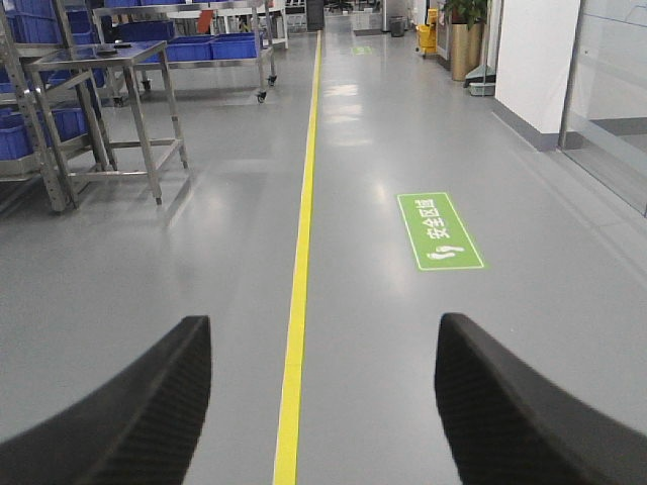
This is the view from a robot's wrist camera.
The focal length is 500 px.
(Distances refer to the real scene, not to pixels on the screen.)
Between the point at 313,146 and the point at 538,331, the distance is 2.2 m.
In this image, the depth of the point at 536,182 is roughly 2.8 m.
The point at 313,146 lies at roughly 3.5 m from the camera.
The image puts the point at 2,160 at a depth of 2.5 m.
